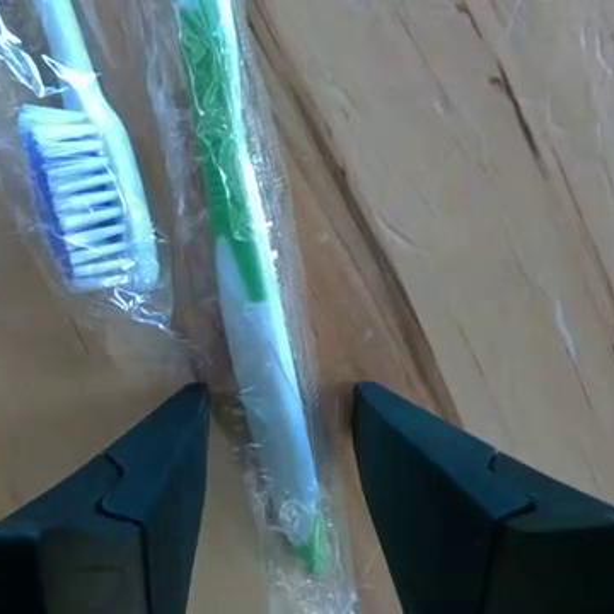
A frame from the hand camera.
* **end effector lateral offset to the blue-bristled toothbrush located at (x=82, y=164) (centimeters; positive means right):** -3.3
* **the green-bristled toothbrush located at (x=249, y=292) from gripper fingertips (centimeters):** 3.3
